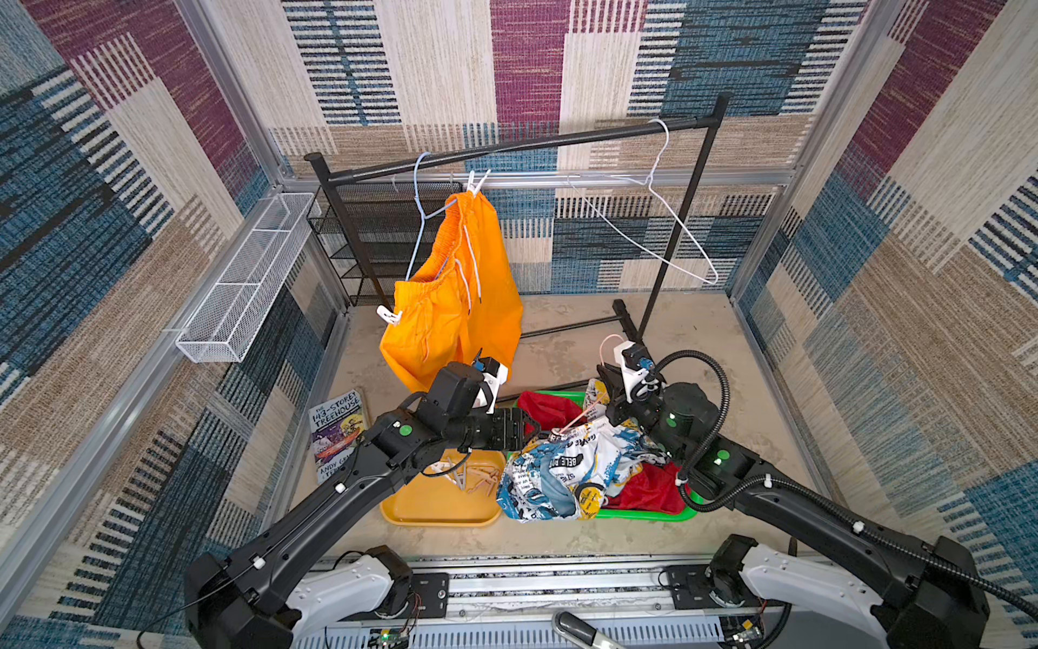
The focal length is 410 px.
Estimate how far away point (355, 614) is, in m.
0.59
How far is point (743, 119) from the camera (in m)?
0.87
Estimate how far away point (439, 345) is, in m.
0.77
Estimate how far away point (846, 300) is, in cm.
83.9
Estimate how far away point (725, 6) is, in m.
0.72
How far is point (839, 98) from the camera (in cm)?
81.8
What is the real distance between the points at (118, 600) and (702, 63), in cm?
129.0
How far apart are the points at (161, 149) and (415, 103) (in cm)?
43.6
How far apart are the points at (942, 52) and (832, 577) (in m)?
0.80
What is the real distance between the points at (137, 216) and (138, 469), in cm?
37.2
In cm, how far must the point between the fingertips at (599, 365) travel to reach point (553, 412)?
19.2
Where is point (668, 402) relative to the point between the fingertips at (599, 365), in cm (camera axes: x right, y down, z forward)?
5.8, 3.6, -18.9
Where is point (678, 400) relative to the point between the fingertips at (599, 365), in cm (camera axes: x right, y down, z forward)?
7.1, 3.3, -18.8
